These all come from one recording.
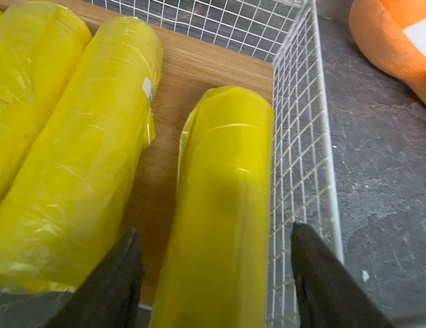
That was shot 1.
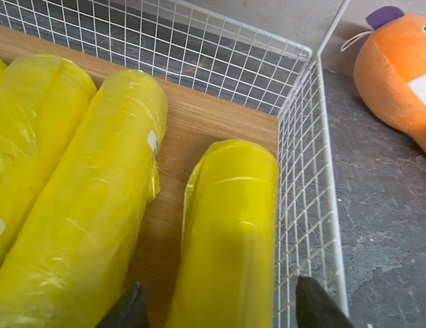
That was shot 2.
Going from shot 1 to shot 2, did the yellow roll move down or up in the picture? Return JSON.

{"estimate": "down"}

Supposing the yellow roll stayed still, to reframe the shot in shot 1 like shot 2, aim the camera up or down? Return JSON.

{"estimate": "up"}

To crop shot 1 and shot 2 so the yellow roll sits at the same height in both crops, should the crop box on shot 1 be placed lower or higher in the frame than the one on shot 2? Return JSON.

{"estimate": "higher"}

